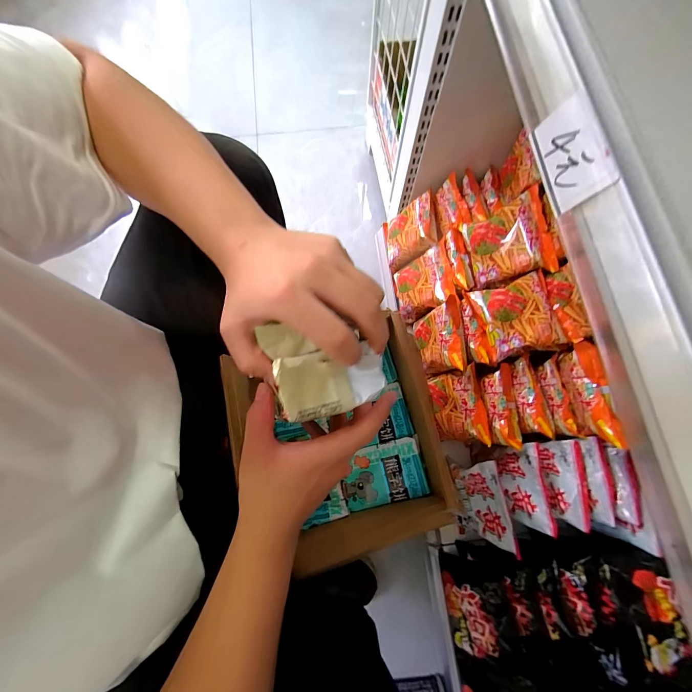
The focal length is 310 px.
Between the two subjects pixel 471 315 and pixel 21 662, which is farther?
pixel 471 315

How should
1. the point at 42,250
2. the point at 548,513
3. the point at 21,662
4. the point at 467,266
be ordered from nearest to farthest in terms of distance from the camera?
1. the point at 21,662
2. the point at 42,250
3. the point at 548,513
4. the point at 467,266

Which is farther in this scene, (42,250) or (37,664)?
(42,250)

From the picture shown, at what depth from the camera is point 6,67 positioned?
20.8 centimetres

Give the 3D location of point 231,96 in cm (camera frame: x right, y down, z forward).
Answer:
(-46.0, -99.6, 123.3)

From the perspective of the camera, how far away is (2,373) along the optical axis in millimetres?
200

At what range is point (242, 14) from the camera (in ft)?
3.357

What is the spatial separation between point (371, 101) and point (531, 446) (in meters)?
0.922

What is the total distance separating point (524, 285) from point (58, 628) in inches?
25.30

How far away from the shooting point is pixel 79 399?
0.250 meters

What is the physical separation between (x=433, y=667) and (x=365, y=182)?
3.947ft

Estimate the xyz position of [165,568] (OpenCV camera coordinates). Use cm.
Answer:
(-16.6, 20.5, 28.4)

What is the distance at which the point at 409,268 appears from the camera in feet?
2.132

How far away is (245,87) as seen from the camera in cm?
117.6

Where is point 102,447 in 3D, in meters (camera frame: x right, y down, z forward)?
(-0.207, 0.086, 0.262)

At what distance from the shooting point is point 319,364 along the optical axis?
227 mm

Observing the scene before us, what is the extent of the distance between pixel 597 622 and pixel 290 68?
1.617 meters

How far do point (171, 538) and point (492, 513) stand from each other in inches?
17.95

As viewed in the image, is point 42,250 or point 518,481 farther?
point 518,481

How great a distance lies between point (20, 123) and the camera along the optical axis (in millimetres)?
208

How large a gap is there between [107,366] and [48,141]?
177 millimetres

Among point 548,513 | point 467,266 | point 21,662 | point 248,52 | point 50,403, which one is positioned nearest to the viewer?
point 21,662

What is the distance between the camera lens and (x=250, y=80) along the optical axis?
3.773 feet
